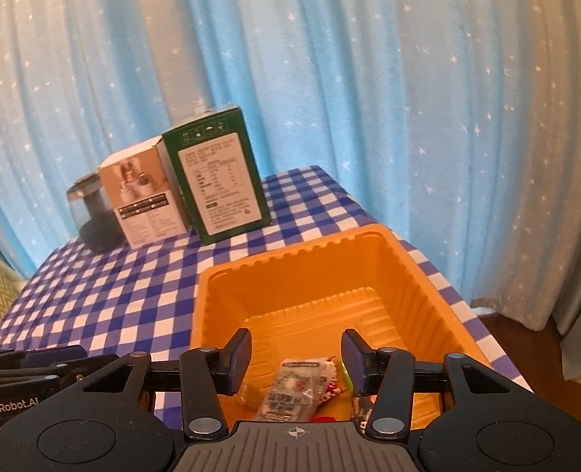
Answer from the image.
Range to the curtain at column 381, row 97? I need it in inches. about 27.1 in
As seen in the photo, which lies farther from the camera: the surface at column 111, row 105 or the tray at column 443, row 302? the surface at column 111, row 105
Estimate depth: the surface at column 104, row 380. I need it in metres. about 0.068 m
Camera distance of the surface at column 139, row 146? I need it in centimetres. about 54.0 cm
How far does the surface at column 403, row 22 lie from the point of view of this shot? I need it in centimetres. about 57.7 cm
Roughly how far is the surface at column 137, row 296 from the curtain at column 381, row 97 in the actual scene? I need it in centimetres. about 67.5 cm
